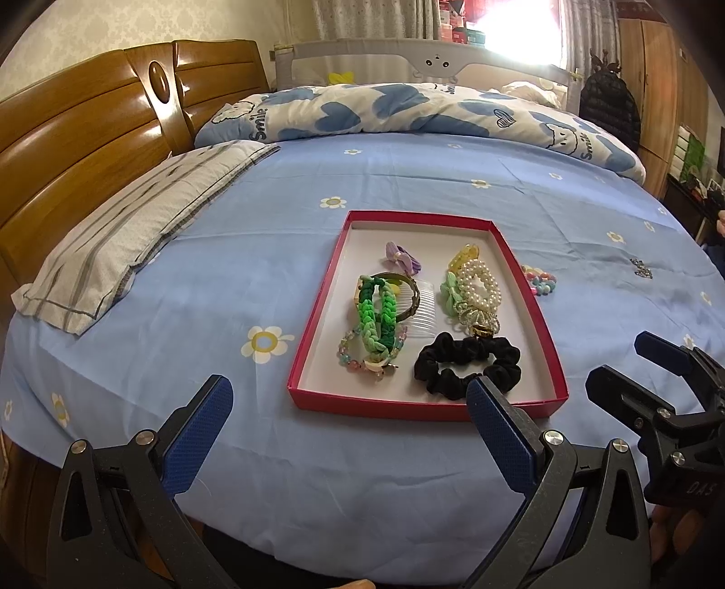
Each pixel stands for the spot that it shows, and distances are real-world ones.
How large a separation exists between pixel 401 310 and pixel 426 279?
0.075 metres

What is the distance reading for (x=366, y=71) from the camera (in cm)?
124.2

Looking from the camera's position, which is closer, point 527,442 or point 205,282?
point 527,442

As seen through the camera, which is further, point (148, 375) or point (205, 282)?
point (205, 282)

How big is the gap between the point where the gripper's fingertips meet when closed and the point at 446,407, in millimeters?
82

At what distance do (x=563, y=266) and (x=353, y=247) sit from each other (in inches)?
12.13

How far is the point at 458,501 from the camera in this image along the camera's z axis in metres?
0.138

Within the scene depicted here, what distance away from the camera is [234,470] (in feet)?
0.534

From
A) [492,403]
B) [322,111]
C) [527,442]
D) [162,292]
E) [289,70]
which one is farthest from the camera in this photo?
[289,70]

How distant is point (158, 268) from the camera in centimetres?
36.3

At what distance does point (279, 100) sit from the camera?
2.670ft

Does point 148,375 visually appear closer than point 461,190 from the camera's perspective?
Yes

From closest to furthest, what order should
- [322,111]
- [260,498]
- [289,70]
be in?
[260,498], [322,111], [289,70]

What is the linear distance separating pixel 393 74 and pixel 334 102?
0.831m

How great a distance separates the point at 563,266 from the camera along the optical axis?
318 mm

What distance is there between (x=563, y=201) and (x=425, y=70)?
1.293 meters

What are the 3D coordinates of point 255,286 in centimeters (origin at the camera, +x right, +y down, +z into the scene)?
(-11.1, -1.4, 31.5)

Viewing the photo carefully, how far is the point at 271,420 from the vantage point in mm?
192

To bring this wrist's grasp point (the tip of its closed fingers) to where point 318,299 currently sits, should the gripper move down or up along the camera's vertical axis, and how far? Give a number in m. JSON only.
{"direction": "up", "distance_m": 0.034}

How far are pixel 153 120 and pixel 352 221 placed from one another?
90.4 centimetres

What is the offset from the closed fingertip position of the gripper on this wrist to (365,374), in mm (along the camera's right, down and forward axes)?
(13, 26, 90)

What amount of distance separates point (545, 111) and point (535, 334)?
121.3cm

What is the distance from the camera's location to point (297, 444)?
179 millimetres

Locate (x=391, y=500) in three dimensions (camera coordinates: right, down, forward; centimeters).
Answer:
(2.7, 13.1, 14.6)

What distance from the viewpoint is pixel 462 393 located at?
0.190 m

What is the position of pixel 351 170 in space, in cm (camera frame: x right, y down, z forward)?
(0.4, -28.5, 57.9)

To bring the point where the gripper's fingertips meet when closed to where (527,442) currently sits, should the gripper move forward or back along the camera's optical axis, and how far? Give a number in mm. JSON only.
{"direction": "back", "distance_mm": 68}
